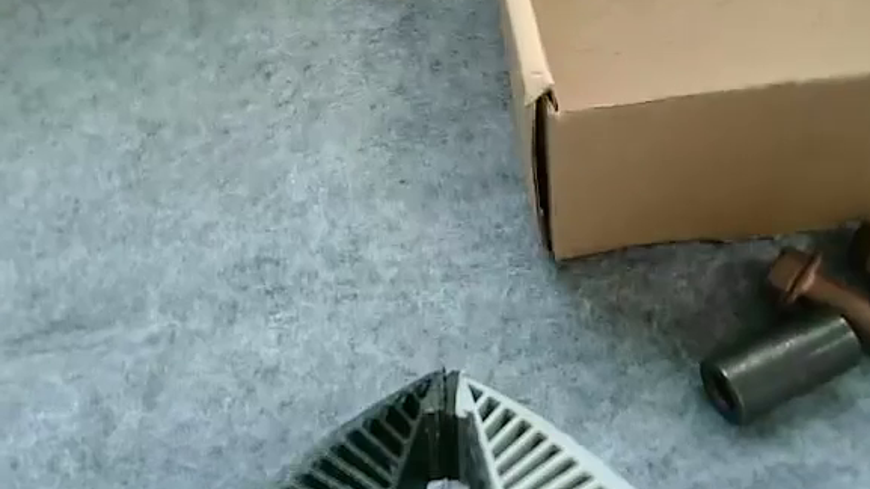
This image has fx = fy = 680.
From end to end, how long is the loose black sleeve (millimeters)? Leave out the unit. 37
From this photo, how wide is the loose black sleeve (millimeters)? Leave out the unit. 17
